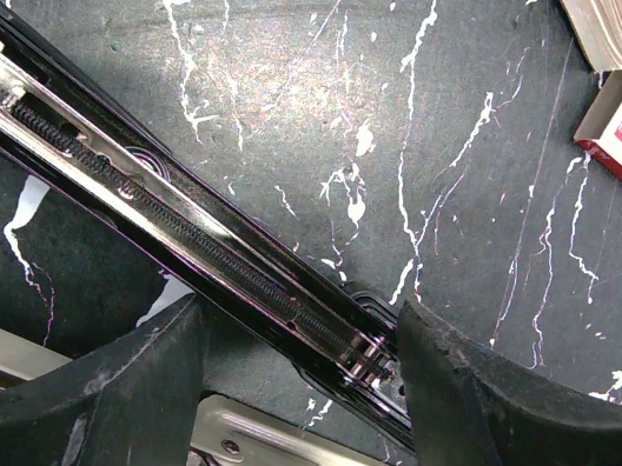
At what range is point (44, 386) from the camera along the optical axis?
0.08 meters

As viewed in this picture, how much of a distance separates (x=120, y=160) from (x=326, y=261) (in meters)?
0.07

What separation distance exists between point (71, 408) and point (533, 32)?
17.4 centimetres

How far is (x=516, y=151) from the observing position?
17.9 centimetres

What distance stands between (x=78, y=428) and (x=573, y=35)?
0.19 meters

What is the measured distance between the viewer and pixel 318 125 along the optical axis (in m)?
0.15

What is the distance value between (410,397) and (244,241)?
0.193ft

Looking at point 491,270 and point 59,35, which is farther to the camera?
point 491,270

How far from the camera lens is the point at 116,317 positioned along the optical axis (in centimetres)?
14.8

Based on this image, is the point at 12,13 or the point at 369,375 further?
the point at 369,375

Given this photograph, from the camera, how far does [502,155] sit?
0.18 m

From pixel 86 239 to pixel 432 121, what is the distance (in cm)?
11.2

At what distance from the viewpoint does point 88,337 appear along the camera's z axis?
0.15 m

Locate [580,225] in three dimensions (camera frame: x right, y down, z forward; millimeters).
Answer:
(104, -3, 196)

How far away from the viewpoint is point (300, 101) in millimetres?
151

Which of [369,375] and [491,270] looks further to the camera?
[491,270]

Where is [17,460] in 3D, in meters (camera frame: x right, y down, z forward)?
(-0.032, 0.025, 0.053)

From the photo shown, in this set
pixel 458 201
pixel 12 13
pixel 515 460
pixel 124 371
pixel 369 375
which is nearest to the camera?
pixel 515 460

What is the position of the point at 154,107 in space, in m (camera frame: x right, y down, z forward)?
(-0.042, -0.034, 0.139)

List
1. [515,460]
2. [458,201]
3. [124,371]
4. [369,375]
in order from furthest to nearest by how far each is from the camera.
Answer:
[458,201] > [369,375] > [124,371] > [515,460]

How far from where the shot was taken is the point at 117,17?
131 mm

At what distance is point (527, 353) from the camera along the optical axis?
0.664 ft

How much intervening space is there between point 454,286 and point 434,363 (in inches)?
3.31
